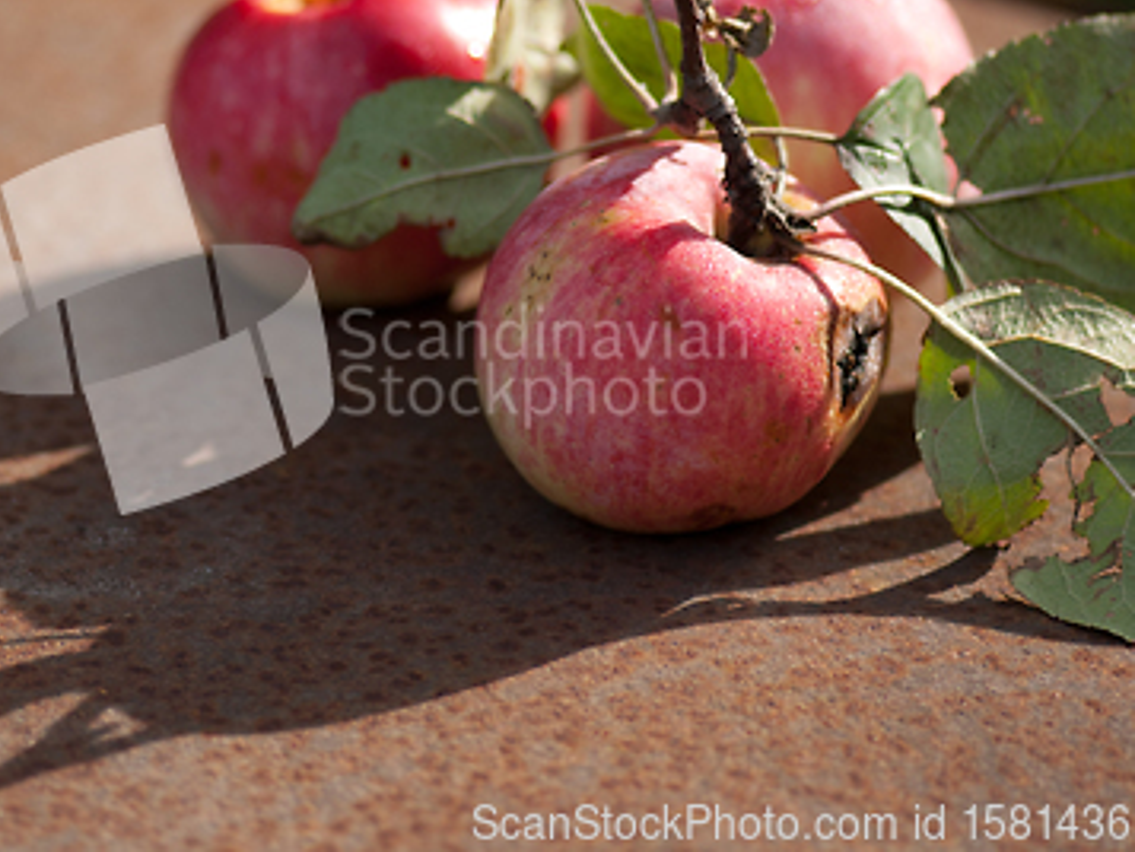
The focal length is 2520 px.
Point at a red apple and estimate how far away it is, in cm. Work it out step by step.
Position in the image: (669, 351)
Edges: (488, 274), (859, 424)
Size in the image = √((859 - 488)² + (424 - 274)²) = 400 px
Real size ≈ 6.7 cm
Depth = focal length · real size / size in the image = 2520 · 6.7 / 400 = 42.2 cm
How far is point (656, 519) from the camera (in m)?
0.430
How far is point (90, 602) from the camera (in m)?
0.421
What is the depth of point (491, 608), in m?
0.418
